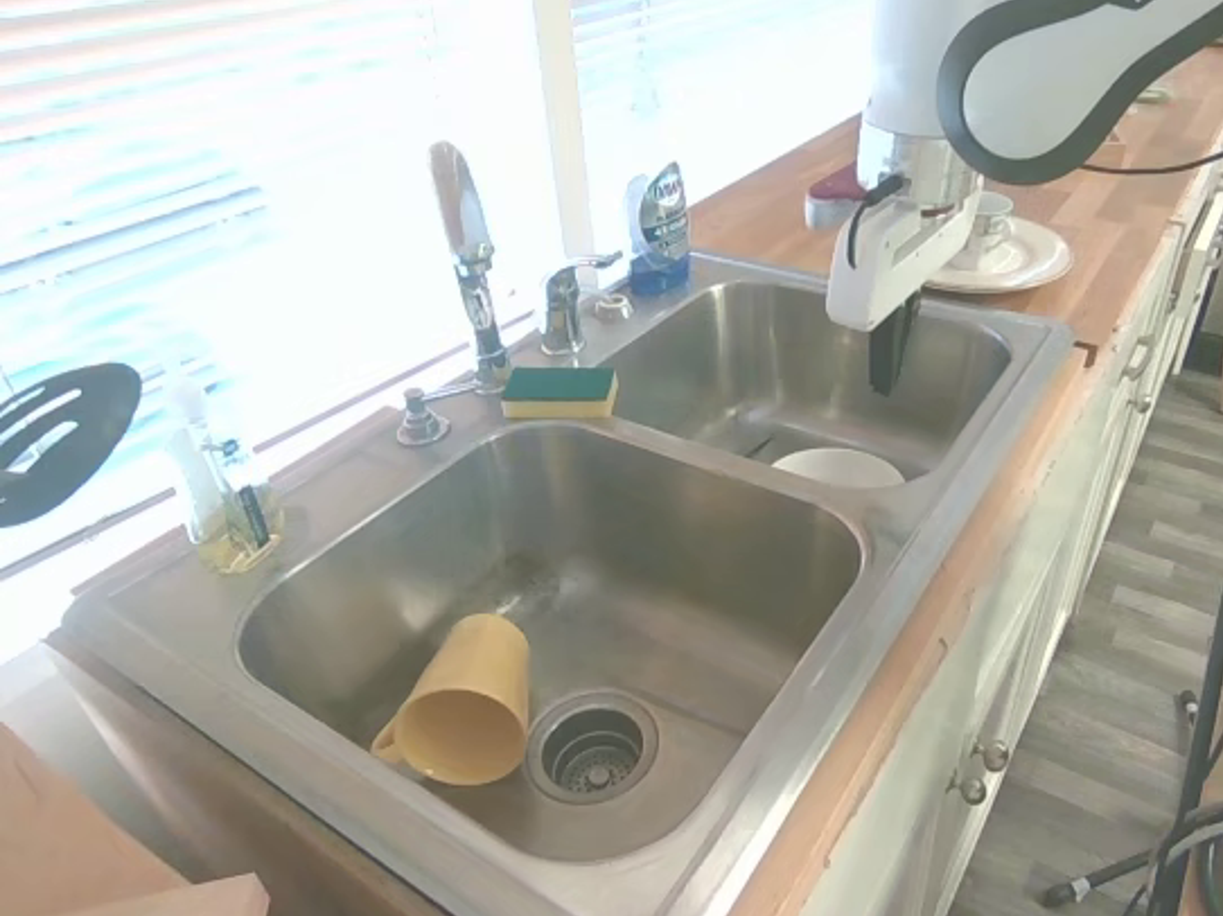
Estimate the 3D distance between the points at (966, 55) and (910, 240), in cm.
17.3
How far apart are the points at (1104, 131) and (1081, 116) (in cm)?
1.8
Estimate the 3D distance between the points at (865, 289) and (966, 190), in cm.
10.8
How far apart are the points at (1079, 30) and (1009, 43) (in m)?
0.034
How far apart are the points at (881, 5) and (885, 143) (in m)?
0.086
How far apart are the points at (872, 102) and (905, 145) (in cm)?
4.2
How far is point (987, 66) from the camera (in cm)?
47.7
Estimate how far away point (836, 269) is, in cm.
61.5
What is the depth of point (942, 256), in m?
0.710
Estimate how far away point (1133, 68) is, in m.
0.453
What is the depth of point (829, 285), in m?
0.623
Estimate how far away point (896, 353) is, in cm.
71.9
